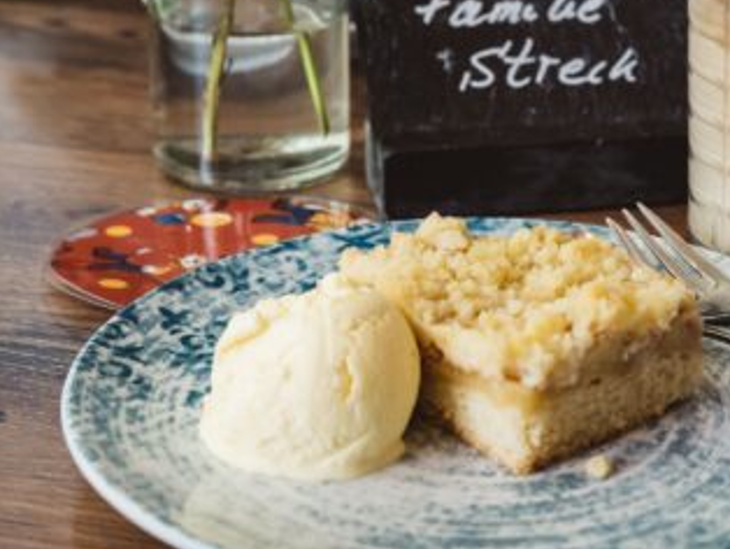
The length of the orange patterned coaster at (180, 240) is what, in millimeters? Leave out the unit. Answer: 94
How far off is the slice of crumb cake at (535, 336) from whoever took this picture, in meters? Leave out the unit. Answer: 0.566
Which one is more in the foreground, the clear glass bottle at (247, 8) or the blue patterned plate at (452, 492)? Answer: blue patterned plate
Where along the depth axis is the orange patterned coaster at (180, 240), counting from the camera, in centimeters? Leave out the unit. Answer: 70.7
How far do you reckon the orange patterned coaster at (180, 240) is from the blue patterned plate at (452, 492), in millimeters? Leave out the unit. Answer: 184
